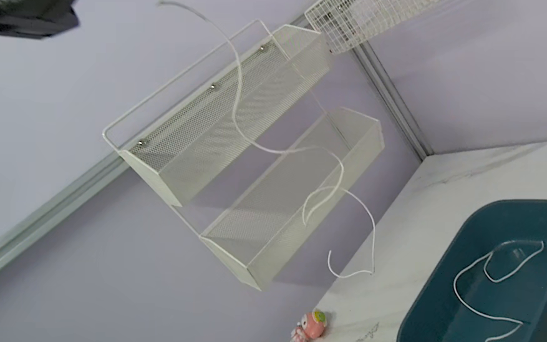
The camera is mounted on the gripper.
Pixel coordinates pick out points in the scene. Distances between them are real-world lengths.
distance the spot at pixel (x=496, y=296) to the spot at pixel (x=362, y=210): 42 centimeters
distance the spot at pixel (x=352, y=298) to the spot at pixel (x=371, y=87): 44 centimeters
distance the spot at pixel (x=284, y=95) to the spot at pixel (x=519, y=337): 47 centimeters
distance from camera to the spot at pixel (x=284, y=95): 69 centimeters
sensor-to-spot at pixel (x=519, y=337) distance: 42 centimeters
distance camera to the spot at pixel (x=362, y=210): 89 centimeters
